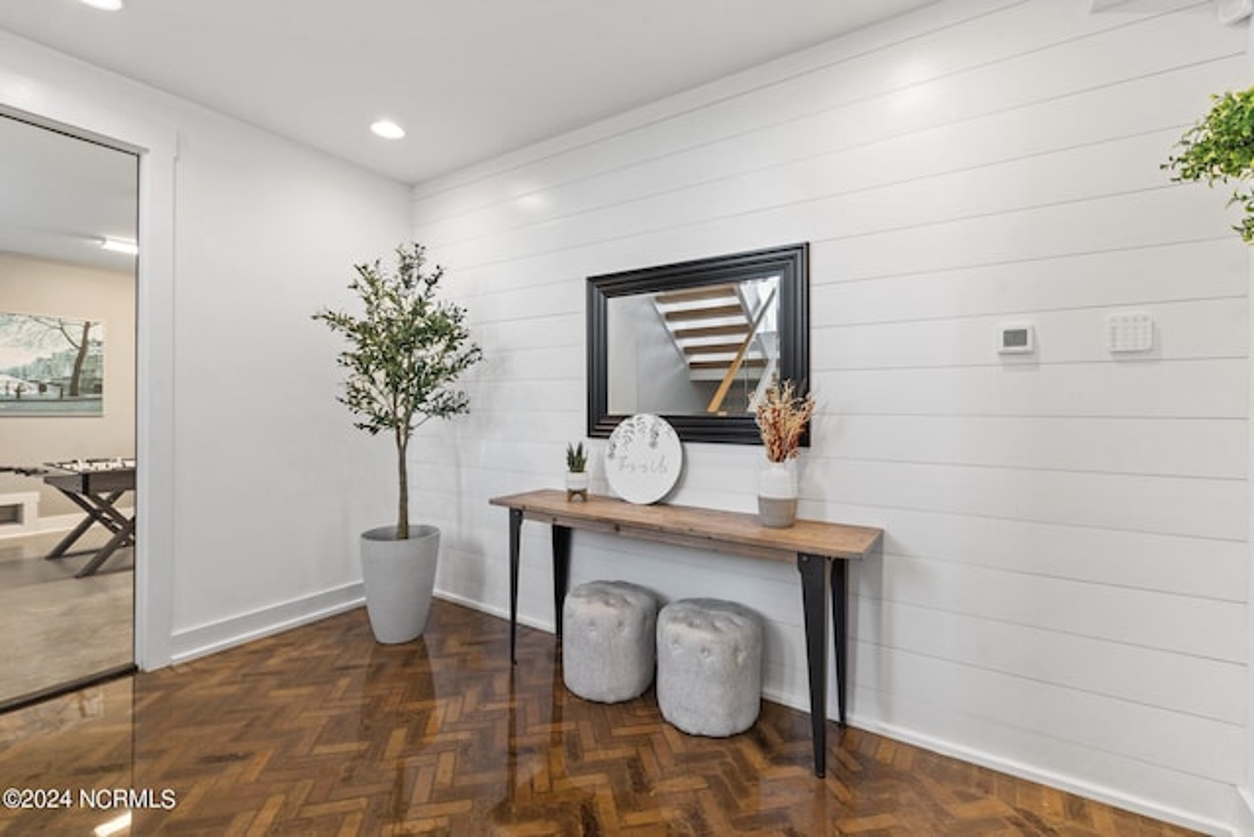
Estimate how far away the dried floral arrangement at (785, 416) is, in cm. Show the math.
Edge pixels: (782, 379), (782, 463)
True size ≈ 33.6 cm
Apparent size = 463 - 379 = 84 px
Focal length ≈ 580 px
Depth = focal length × true size / apparent size = 580 × 33.6 / 84 = 232.0 cm
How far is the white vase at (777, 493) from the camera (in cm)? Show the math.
Edge pixels: (779, 462), (775, 528)
True size ≈ 25.6 cm
Apparent size = √((779 - 775)² + (528 - 462)²) = 66 px
Depth = focal length × true size / apparent size = 580 × 25.6 / 66 = 225.0 cm
